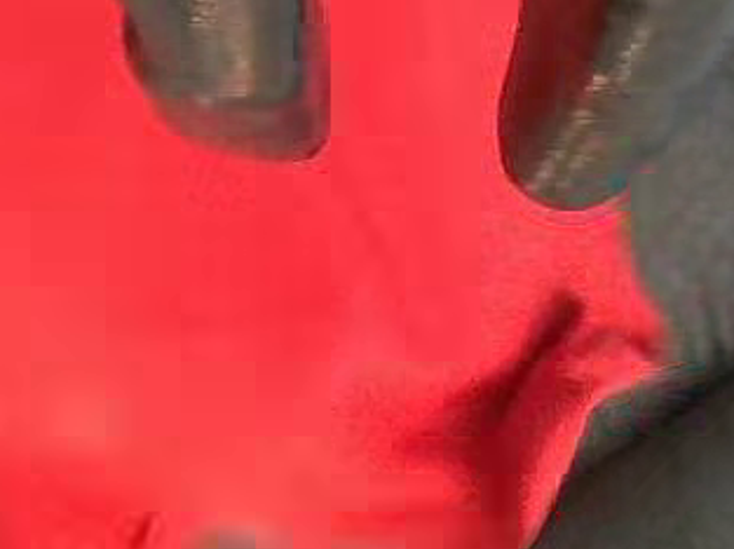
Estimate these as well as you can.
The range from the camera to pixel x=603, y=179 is 92 mm.
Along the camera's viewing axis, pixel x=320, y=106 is 86 mm out.
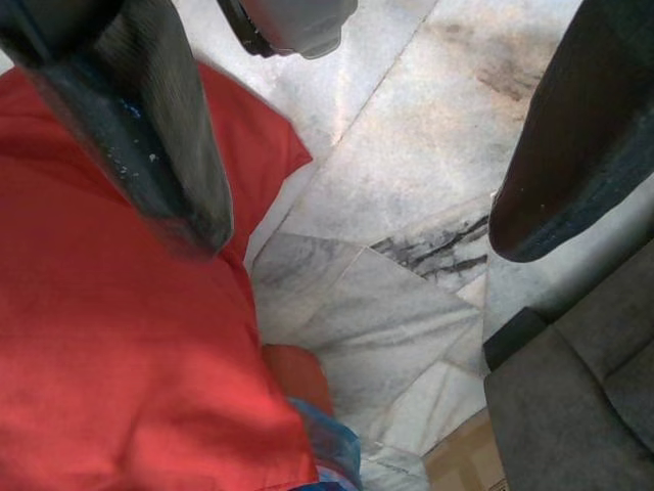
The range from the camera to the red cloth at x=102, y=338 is 253 mm.
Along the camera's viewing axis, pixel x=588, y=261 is 742 mm out.
